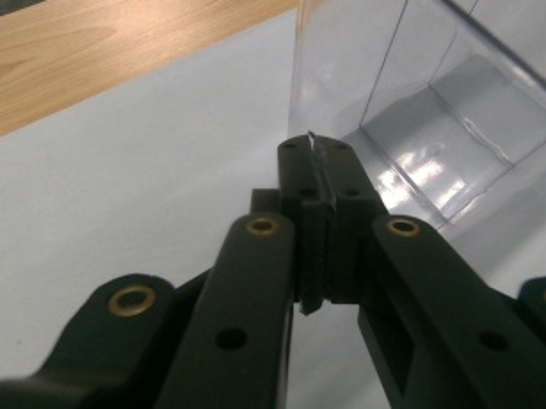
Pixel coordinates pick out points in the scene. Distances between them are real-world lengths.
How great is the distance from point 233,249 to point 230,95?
112mm

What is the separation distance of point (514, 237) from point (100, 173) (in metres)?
0.16

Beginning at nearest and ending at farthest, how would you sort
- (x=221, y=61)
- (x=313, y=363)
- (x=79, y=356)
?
(x=79, y=356), (x=313, y=363), (x=221, y=61)

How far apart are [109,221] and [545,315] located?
0.443ft

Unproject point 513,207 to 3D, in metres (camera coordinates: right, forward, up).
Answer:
(0.095, 0.150, -0.001)

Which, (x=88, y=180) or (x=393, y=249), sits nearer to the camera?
(x=393, y=249)

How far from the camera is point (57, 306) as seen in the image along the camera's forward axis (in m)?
0.13

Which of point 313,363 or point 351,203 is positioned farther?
point 313,363

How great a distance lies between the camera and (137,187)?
151 mm

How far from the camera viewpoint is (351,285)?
0.298 feet

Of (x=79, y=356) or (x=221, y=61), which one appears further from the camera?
(x=221, y=61)

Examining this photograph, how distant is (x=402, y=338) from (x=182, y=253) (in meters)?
0.09

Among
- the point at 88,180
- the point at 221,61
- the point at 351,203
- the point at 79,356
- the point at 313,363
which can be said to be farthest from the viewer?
the point at 221,61

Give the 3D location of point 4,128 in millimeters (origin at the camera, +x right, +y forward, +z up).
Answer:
(-127, 185, 36)

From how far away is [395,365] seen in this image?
0.240 feet

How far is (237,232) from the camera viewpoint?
8.1 centimetres

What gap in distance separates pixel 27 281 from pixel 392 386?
4.90 inches

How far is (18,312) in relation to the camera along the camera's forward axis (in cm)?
13.1

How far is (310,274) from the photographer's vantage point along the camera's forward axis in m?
0.09

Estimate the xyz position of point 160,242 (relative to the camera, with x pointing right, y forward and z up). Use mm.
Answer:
(-41, 142, -14)

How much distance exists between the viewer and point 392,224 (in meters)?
0.08

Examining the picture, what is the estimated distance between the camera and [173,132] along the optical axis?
0.16 meters

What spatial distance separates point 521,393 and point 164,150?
0.467ft
